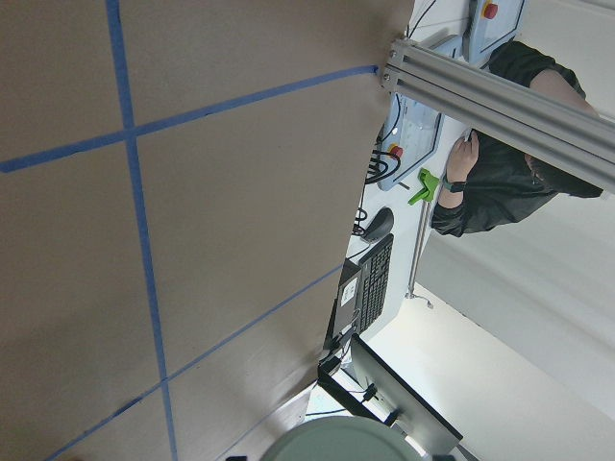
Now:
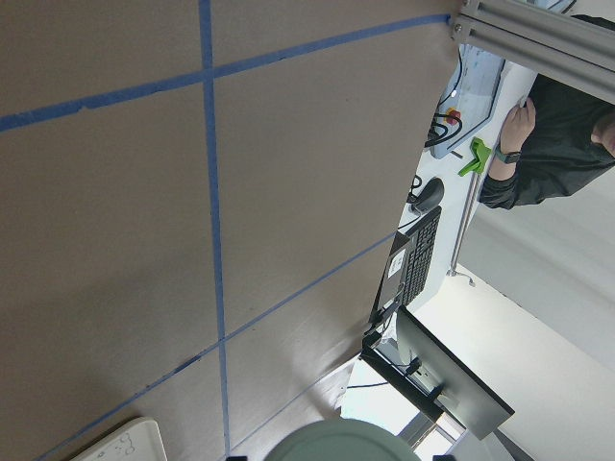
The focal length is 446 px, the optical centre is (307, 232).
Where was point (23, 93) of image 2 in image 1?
out of view
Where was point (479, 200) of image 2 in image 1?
[432, 226]
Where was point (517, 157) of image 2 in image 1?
[463, 187]
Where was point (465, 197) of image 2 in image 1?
[417, 223]
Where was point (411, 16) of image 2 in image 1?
[338, 69]
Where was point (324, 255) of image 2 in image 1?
[268, 291]
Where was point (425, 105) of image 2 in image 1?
[361, 147]
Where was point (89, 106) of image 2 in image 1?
[5, 170]
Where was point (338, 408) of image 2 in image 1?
hidden
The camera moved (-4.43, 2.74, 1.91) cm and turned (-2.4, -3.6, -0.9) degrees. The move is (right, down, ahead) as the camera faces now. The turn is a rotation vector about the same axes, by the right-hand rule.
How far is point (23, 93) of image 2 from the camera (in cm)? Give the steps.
In image 1: out of view, so can't triangulate
Estimated depth ≈ 28.5 cm
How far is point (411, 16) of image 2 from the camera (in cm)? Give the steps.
In image 1: (338, 69)
Lens distortion: small
Corrected for the turn = (338, 69) rotated by (2.4, 3.6, 0.9) degrees = (370, 47)
Shift in x = 370 - 411 = -41 px
Pixels from centre = 370 - 307 = 63 px
Depth = (focal length × move right - pixels from centre × move ahead) / shift = (446 × (-4.43) - 63 × 1.91) / (-41) = (-1975.78 - 120.33) / (-41) = -2096.11 / (-41) = 51.1 cm
